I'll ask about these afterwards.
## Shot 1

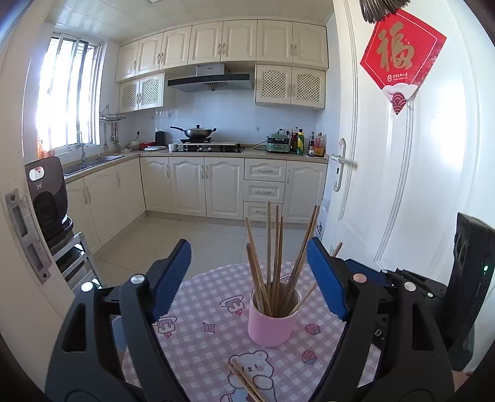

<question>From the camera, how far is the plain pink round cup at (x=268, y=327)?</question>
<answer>roughly 0.23 metres</answer>
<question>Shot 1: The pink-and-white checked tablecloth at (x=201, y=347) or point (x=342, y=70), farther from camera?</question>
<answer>point (x=342, y=70)</answer>
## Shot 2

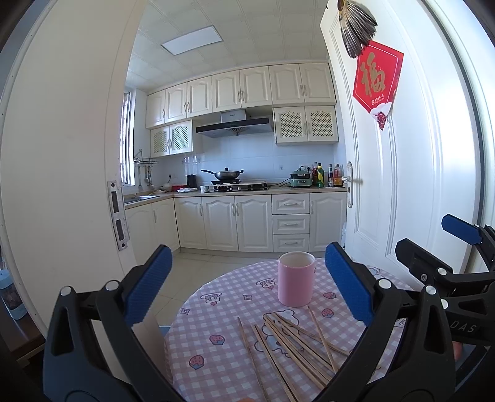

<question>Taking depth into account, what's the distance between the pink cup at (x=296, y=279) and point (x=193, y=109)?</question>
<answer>roughly 2.39 metres</answer>
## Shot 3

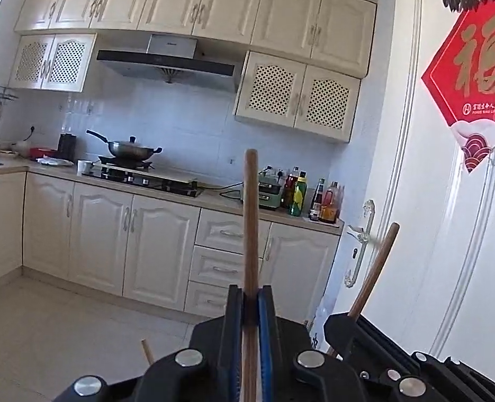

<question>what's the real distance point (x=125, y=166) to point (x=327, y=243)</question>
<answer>roughly 1.31 metres</answer>
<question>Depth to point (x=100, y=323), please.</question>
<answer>roughly 1.63 metres</answer>
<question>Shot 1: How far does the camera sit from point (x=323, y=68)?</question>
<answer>roughly 1.61 metres</answer>
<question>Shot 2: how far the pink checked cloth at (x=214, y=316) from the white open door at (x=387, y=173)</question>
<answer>roughly 0.72 metres</answer>
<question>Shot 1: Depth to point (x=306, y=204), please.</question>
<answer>roughly 1.89 metres</answer>
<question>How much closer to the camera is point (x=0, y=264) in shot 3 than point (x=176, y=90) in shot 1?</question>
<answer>0.53 metres</answer>
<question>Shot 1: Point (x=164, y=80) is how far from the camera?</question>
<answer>roughly 1.84 metres</answer>
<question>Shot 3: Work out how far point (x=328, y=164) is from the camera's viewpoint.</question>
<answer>roughly 2.29 metres</answer>
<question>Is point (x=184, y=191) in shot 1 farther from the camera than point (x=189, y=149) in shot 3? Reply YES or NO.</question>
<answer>NO</answer>
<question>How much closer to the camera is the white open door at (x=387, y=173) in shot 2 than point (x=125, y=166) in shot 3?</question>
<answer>1.37 metres</answer>
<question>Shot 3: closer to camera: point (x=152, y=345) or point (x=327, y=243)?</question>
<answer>point (x=152, y=345)</answer>
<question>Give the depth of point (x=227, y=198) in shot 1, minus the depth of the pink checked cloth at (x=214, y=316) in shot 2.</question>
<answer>1.62 metres</answer>
